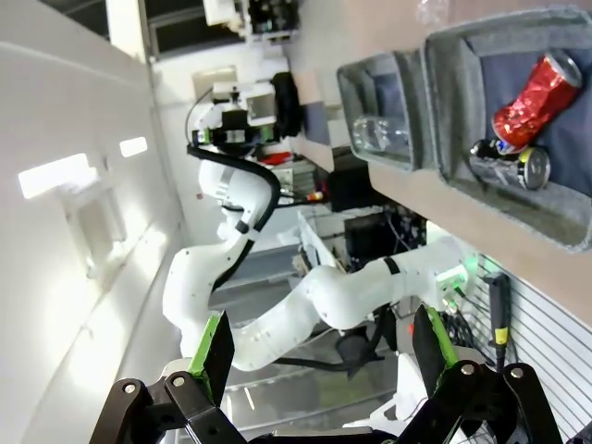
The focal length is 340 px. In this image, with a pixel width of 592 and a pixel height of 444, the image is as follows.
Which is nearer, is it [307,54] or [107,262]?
[107,262]

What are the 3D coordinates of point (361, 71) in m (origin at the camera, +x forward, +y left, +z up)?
(0.739, -0.158, 0.373)

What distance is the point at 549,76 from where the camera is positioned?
23.4 centimetres

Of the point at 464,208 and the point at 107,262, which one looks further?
the point at 107,262

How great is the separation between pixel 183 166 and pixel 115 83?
2182 mm

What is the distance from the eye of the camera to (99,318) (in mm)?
2308

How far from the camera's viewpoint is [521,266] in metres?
0.413

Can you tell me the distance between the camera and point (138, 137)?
421.3 cm

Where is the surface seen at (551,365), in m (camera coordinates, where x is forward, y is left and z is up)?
(0.495, -0.510, -0.271)

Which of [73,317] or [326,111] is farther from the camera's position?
[73,317]

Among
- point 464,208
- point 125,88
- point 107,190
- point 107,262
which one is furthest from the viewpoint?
point 125,88

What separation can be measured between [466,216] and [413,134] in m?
0.167

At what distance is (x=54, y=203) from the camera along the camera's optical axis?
203.1cm

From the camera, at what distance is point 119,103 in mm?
3702

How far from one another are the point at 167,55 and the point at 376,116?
586.0 centimetres

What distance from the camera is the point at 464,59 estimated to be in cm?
40.0

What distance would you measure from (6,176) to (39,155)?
46.1 centimetres

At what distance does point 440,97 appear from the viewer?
425 mm

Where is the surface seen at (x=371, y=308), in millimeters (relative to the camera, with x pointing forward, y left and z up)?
(741, -173, -179)

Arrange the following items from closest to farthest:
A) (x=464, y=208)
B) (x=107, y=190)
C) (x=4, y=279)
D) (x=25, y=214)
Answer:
(x=464, y=208) → (x=4, y=279) → (x=25, y=214) → (x=107, y=190)

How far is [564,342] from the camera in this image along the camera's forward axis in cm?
46.1

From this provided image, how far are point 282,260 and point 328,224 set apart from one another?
8.001 ft

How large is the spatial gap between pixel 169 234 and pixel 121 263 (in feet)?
6.088
